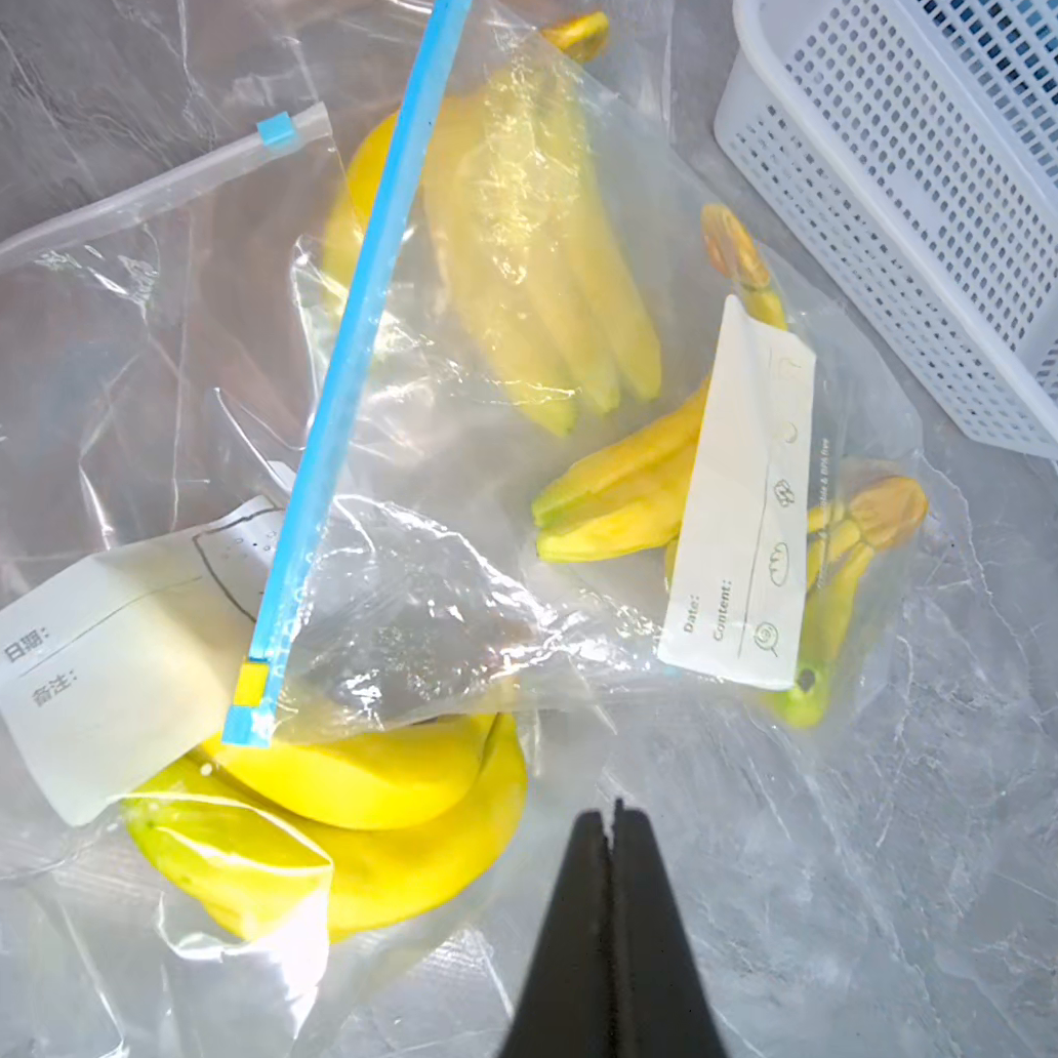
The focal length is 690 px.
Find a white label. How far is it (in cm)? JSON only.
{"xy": [733, 617], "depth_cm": 25.4}
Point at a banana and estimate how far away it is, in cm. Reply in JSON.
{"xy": [378, 780], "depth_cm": 25.5}
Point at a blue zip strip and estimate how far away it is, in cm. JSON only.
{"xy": [248, 724], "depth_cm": 23.4}
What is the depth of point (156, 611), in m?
0.240
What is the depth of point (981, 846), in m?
0.462
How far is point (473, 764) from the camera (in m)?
0.291
